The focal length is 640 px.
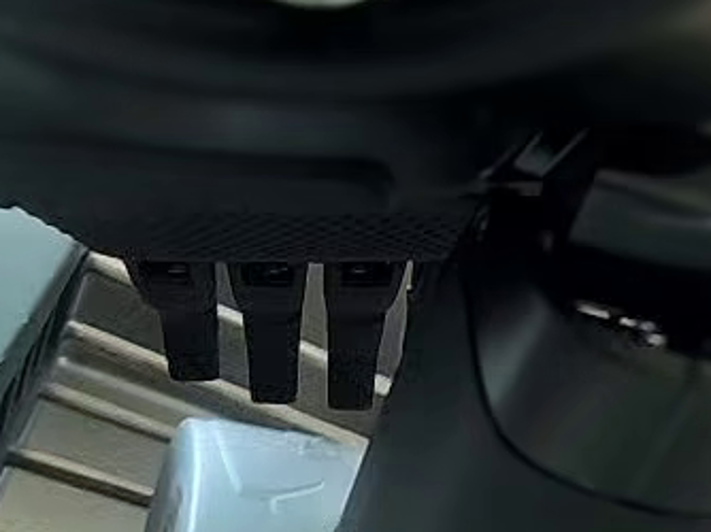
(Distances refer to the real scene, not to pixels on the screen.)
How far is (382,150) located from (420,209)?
1.4 cm

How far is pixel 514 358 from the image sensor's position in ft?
0.193

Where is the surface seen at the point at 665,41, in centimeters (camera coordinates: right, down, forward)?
(2.4, -1.7, 5.5)

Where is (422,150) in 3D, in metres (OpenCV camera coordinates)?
(0.006, -0.010, 0.061)

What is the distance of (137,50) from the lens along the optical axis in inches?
2.14

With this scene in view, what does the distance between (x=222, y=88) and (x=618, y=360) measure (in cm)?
4.0

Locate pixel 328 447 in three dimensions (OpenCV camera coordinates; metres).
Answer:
(-0.006, 0.044, 0.151)

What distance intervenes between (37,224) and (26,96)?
0.102 m

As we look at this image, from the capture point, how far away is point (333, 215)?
70mm

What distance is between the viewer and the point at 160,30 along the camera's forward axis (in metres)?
0.054

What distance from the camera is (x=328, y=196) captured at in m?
0.066

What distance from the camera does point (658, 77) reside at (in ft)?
0.186

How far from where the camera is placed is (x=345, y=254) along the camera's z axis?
0.080 meters

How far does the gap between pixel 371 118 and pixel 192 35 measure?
0.052ft

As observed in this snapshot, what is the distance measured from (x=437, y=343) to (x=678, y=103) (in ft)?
0.095

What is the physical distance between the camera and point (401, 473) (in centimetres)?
6.7

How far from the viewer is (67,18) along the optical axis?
0.053 meters
